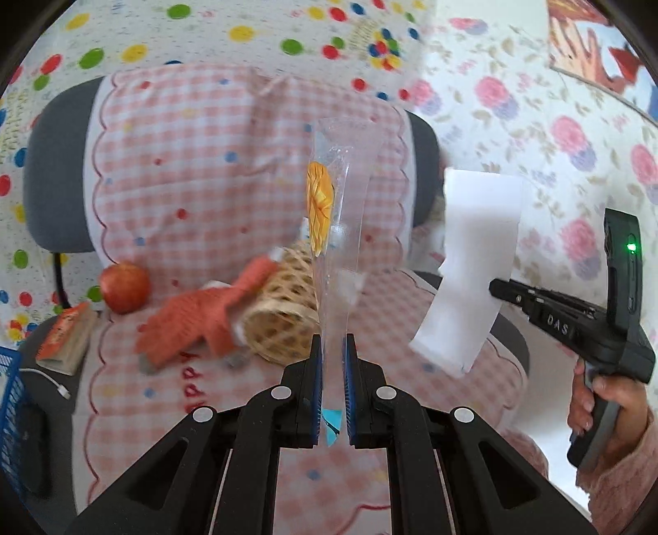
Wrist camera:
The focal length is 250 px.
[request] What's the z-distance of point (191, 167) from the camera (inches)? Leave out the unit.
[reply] 10.6
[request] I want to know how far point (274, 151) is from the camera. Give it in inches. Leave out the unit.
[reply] 12.7
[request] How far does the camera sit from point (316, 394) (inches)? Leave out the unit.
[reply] 3.0
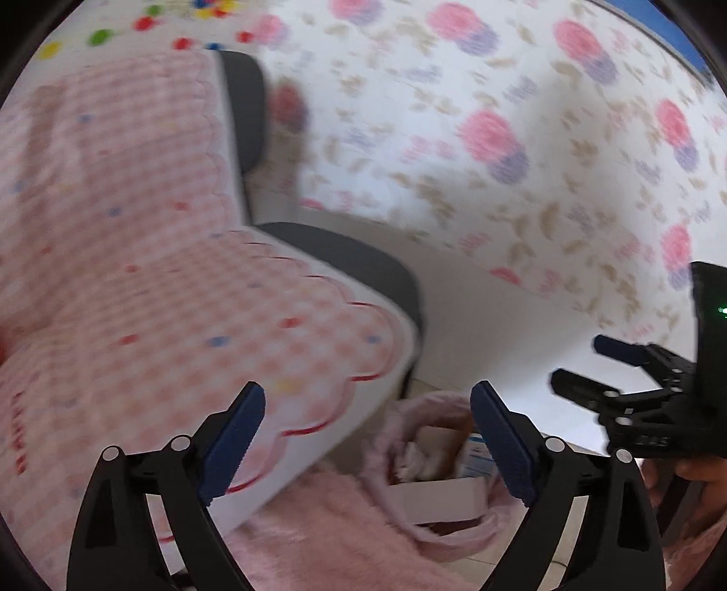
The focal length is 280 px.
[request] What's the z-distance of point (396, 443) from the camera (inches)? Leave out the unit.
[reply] 16.8
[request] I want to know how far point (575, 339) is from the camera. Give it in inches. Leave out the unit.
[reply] 20.9
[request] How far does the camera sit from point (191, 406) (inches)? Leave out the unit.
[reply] 6.8
